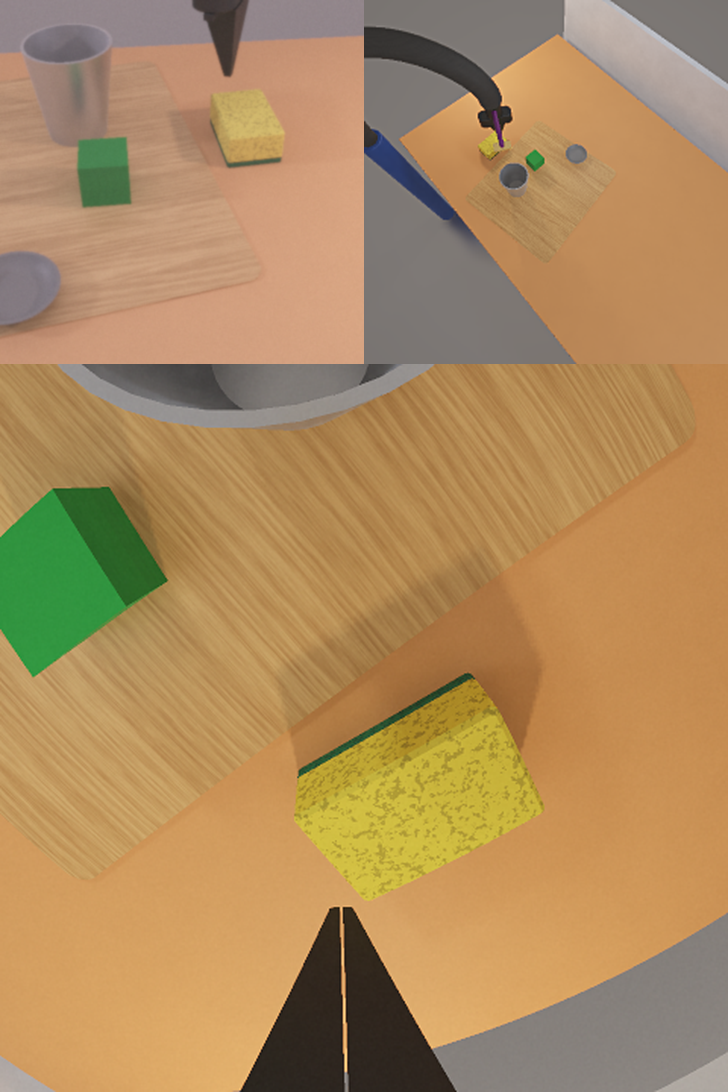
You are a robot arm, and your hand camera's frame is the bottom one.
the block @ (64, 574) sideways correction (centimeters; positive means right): -8
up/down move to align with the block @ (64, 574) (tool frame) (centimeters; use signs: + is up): +9
